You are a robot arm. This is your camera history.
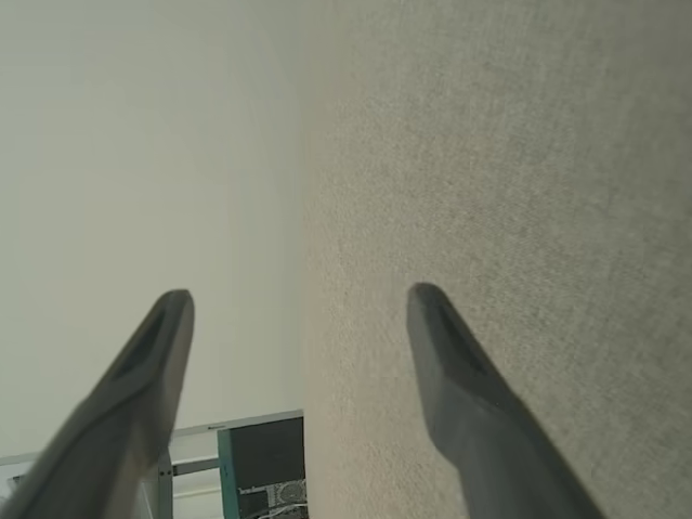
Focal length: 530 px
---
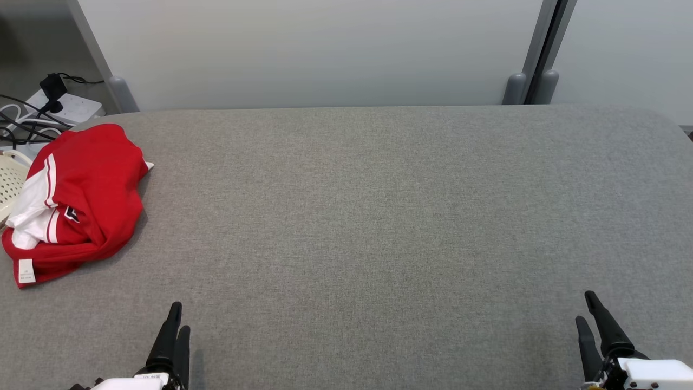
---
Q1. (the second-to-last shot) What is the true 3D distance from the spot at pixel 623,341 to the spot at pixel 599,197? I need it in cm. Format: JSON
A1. {"result_cm": 3.6}

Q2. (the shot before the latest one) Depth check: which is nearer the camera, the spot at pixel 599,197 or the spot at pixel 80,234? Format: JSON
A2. {"result": "spot at pixel 599,197"}

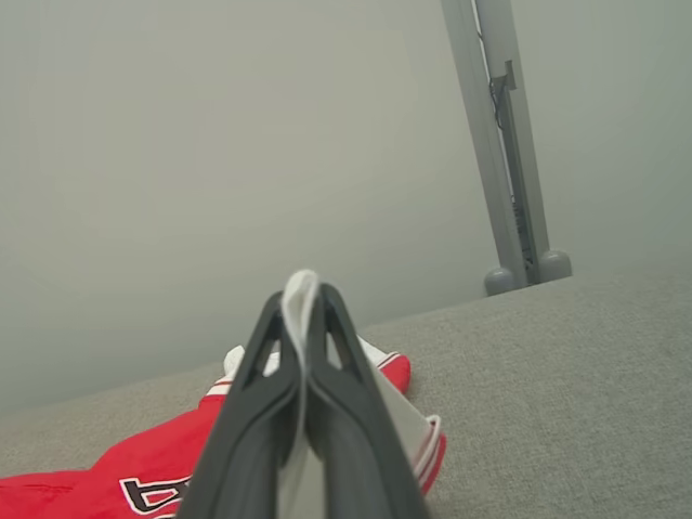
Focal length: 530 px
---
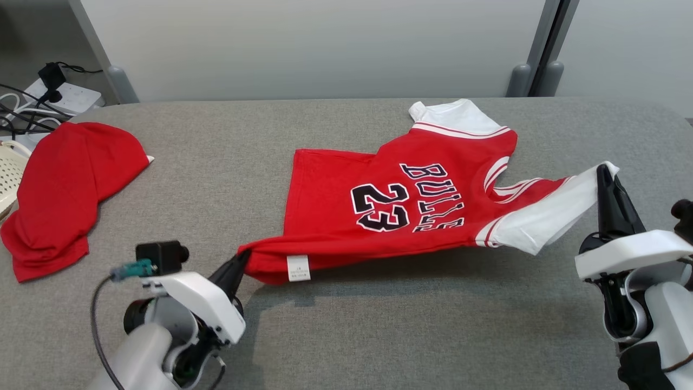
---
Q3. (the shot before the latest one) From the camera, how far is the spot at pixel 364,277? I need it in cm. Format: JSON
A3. {"result_cm": 74.6}

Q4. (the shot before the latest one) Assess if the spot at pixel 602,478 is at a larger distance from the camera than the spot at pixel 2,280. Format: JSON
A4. {"result": false}

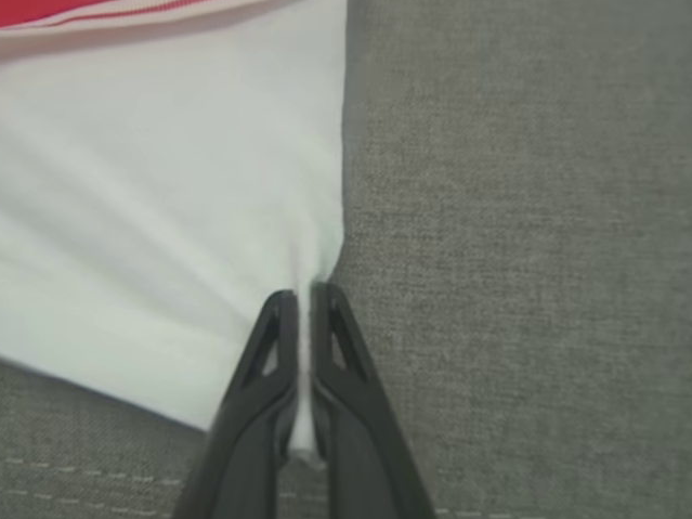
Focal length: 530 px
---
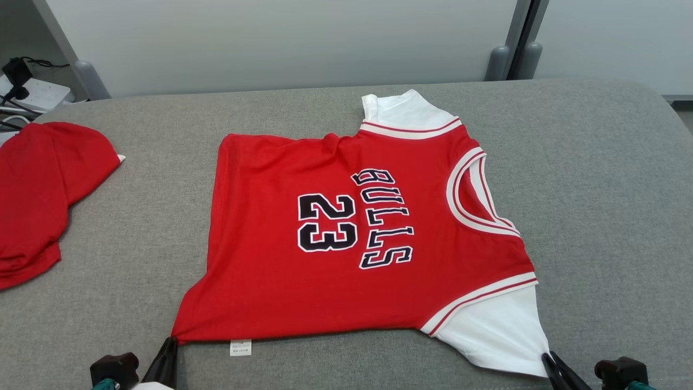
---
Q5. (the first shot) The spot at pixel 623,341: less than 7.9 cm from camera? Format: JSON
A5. {"result": false}

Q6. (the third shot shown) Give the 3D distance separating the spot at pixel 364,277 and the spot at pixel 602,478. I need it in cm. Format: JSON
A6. {"result_cm": 48.9}

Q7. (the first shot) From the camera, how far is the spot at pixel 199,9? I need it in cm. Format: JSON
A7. {"result_cm": 66.5}

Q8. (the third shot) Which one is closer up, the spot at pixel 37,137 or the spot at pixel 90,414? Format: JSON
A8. {"result": "spot at pixel 90,414"}

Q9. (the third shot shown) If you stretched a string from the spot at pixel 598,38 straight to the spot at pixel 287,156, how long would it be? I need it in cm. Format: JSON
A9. {"result_cm": 38.2}

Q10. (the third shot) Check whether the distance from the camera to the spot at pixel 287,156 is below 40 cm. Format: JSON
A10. {"result": false}

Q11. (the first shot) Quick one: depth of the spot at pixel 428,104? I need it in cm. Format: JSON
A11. {"result_cm": 20.4}

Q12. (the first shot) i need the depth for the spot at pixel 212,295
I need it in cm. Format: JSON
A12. {"result_cm": 88.7}

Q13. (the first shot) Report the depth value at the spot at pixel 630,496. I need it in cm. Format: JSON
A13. {"result_cm": 13.9}

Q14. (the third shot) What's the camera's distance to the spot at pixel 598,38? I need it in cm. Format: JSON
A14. {"result_cm": 62.7}

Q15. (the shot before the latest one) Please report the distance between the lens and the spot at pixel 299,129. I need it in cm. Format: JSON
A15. {"result_cm": 13.4}

